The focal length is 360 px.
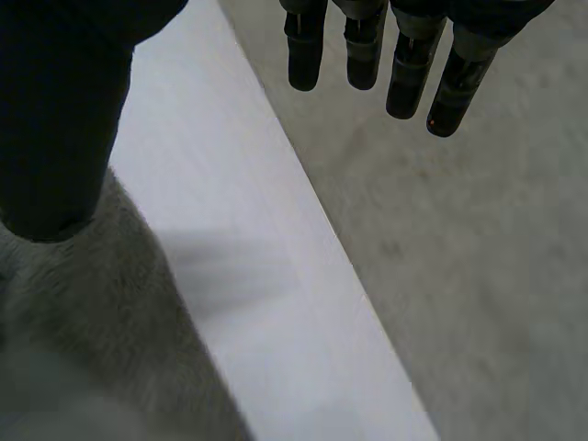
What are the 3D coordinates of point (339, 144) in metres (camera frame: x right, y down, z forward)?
(0.082, -0.123, 0.610)

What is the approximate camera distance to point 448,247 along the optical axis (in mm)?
523

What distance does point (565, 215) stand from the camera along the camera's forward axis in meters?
0.45

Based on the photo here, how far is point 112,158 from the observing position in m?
0.30

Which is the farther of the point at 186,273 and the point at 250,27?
the point at 250,27

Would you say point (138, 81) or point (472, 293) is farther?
point (472, 293)

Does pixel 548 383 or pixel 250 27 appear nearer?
pixel 548 383

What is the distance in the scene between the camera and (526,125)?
0.47 metres

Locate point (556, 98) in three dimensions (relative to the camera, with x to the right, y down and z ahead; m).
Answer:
(0.338, -0.152, 0.457)

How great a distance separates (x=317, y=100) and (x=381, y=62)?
12.2 cm

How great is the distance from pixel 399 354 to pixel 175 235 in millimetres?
412

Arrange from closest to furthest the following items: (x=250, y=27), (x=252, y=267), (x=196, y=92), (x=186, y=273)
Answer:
(x=186, y=273) → (x=252, y=267) → (x=196, y=92) → (x=250, y=27)

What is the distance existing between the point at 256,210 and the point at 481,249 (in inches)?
12.48

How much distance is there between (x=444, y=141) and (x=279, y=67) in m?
0.33

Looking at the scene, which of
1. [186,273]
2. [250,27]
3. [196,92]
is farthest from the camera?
[250,27]

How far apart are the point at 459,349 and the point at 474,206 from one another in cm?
20.6

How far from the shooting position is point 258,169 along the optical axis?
1.651ft

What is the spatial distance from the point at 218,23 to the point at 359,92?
311 mm

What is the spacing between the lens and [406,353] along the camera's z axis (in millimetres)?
554

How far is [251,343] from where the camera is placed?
322 mm

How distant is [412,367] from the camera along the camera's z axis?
0.55 metres

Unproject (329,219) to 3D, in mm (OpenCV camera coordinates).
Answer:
(66, 3, 618)

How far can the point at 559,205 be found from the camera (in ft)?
1.49
